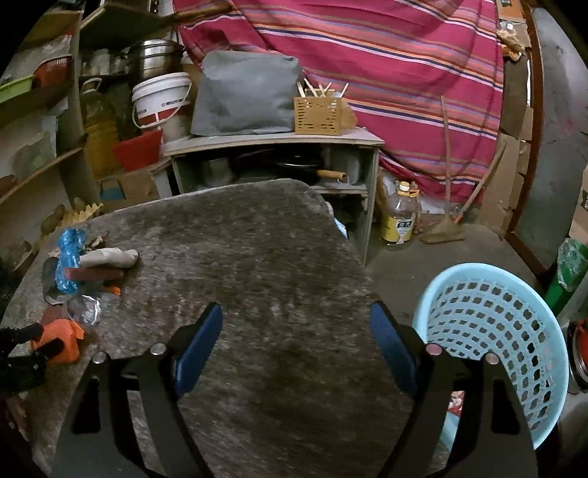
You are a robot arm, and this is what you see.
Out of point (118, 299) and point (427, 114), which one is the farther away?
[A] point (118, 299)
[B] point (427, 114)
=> B
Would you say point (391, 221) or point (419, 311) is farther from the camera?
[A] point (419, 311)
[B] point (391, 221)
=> B
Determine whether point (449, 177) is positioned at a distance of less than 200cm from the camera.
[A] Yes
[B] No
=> A
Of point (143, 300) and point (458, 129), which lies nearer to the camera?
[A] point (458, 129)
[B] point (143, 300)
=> B
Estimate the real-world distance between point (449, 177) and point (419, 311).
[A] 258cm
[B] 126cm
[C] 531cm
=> B
